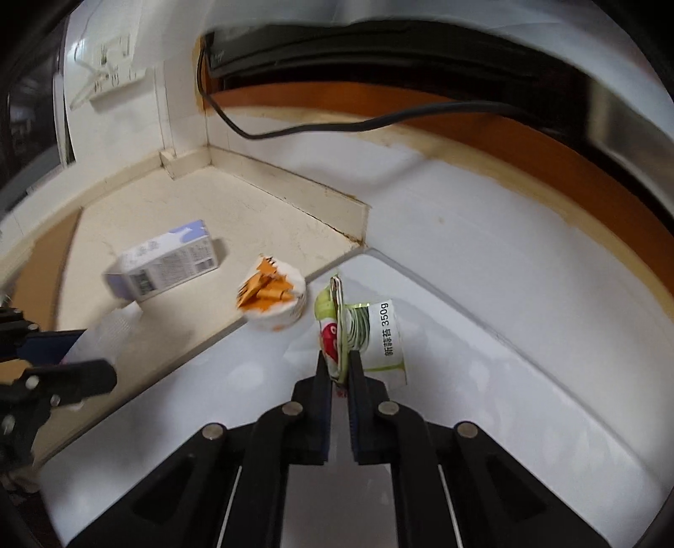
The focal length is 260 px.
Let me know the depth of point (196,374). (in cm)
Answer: 14.5 cm.
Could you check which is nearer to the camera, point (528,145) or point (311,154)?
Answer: Point (528,145).
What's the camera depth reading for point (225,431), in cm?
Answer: 6.6 cm.
